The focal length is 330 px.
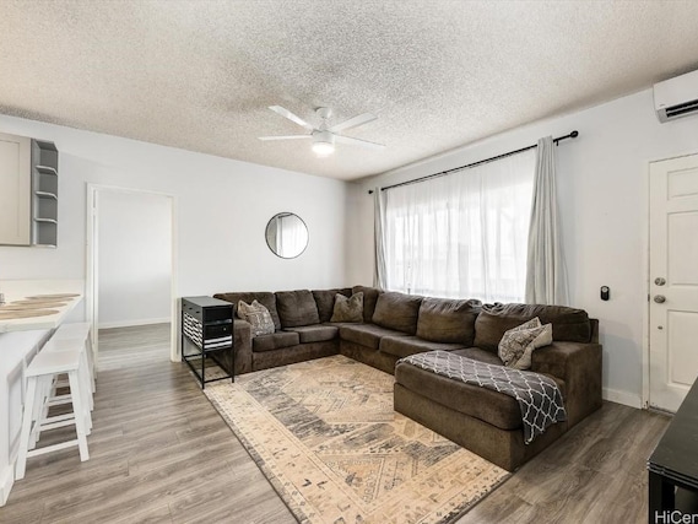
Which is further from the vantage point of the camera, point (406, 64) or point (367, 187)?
point (367, 187)

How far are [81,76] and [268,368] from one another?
3167mm

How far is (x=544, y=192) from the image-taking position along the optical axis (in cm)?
317

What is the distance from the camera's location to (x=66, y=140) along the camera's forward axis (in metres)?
3.68

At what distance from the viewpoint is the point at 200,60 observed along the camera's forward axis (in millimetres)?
2379

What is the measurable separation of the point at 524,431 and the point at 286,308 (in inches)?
131

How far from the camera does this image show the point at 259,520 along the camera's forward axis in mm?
1606

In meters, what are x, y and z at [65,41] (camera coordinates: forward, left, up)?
(2.21, 1.84, 1.44)

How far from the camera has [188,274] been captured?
4350 millimetres

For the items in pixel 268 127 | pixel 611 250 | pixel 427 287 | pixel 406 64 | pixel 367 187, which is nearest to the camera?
pixel 406 64

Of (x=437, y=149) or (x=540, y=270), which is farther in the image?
(x=437, y=149)

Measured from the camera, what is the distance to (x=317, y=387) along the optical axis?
3.29 metres

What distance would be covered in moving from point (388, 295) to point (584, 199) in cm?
251

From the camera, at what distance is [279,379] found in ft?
11.6

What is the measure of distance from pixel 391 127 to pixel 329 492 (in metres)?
3.20

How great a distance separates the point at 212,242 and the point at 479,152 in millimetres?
3647

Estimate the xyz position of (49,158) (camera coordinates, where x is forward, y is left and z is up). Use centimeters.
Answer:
(349, 305, 105)

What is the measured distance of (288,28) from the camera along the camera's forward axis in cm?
201

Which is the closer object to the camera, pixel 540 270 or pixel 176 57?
pixel 176 57

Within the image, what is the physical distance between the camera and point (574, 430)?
2.36 metres

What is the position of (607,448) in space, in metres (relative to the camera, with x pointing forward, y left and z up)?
(2.11, -1.74, -1.25)

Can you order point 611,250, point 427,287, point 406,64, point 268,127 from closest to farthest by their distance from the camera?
point 406,64 → point 611,250 → point 268,127 → point 427,287

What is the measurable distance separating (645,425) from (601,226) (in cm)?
166
